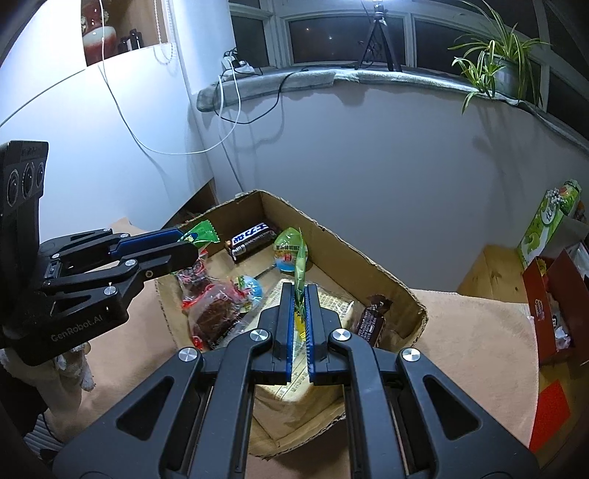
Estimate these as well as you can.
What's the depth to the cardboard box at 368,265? Depth: 19.2 centimeters.
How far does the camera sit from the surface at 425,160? About 47.3 centimeters from the camera.
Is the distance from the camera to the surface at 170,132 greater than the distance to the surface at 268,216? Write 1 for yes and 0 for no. 1
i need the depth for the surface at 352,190 Estimated at 61.4 centimeters.
